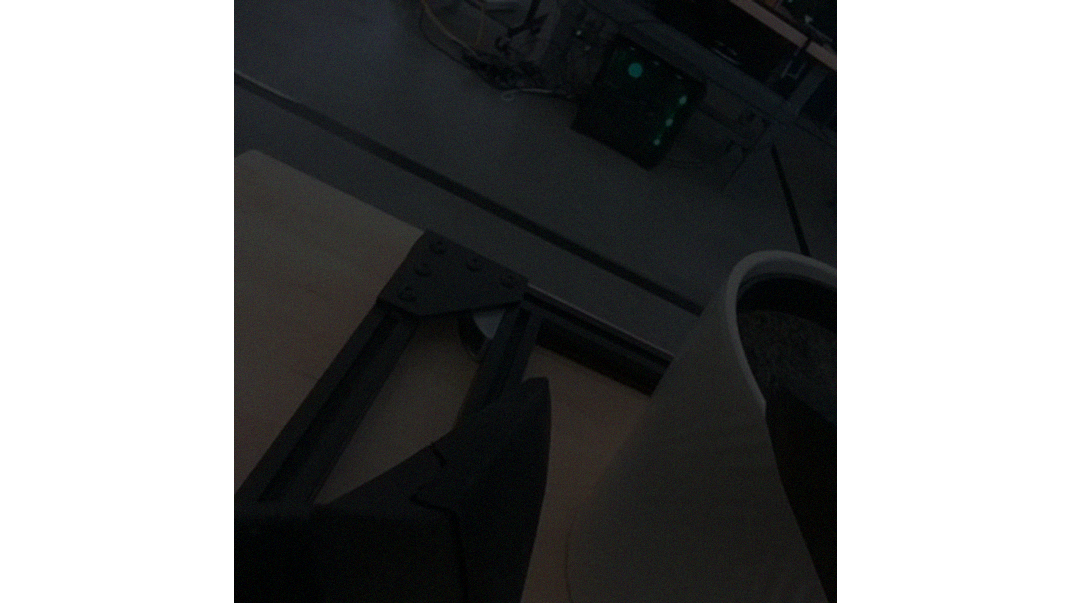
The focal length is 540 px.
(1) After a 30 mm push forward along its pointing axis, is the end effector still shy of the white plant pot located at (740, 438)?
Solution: No.
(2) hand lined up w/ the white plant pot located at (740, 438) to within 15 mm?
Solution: No.
